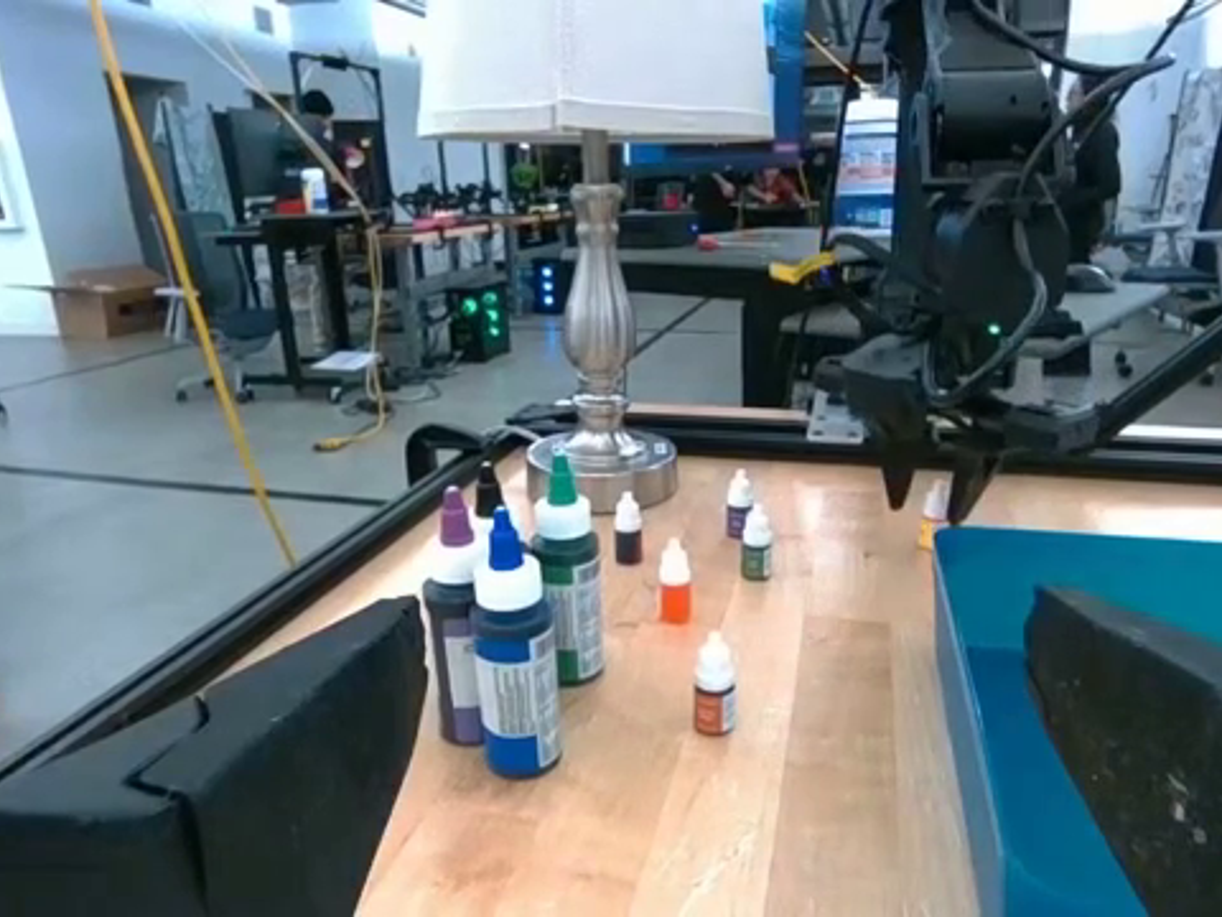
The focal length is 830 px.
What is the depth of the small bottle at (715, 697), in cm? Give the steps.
True span ≈ 4.7 cm
Opposite edges: (715, 632), (715, 734)
Span in pixels = 734 − 632 = 102 px
Distance from the camera = focal length × true span ÷ span in pixels = 830 × 4.7 ÷ 102 = 38.2 cm
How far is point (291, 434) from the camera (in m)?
3.46
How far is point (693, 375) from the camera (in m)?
3.45
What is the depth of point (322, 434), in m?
3.45
